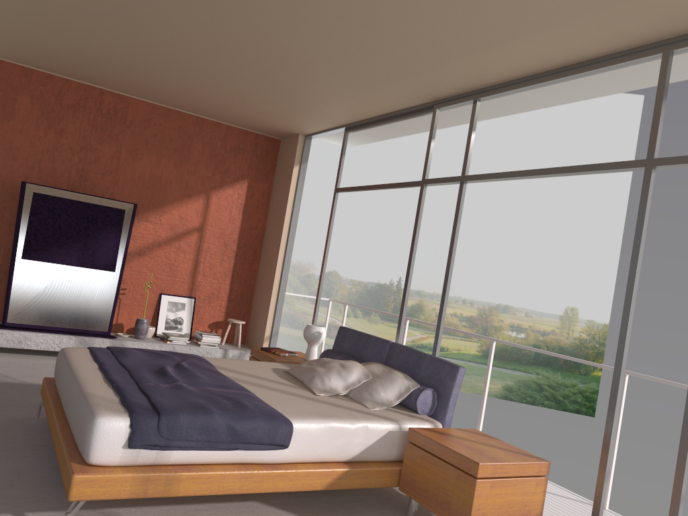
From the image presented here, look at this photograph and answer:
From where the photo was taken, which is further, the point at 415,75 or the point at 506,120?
the point at 506,120

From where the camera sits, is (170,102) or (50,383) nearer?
(50,383)

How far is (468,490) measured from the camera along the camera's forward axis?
3.18 m

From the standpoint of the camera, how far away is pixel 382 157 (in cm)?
2476

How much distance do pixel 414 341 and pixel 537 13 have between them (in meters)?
21.2

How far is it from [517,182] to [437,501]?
864 inches

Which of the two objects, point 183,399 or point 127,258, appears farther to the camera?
point 127,258

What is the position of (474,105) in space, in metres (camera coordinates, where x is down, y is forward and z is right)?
(-1.31, 5.11, 1.12)

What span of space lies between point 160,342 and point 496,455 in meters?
4.83

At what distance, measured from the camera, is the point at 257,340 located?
7.87 metres

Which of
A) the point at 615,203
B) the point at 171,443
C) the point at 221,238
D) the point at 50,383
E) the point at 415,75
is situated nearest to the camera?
the point at 171,443

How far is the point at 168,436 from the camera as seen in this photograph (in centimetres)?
299

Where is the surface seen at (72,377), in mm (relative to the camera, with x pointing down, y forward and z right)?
(718, 3589, -1633)

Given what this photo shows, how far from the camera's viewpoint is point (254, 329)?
802cm

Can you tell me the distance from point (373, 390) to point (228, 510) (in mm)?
1288

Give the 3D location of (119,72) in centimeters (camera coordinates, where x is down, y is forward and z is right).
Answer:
(-197, 635, -240)

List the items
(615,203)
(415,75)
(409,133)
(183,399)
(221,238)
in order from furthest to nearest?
(615,203), (221,238), (409,133), (415,75), (183,399)

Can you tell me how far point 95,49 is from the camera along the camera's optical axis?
568 centimetres

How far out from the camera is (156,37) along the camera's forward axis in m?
5.09

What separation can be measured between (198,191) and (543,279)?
61.1 ft

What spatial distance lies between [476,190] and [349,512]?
70.7 ft

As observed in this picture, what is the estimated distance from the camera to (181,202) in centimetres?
764

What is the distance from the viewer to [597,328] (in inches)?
909
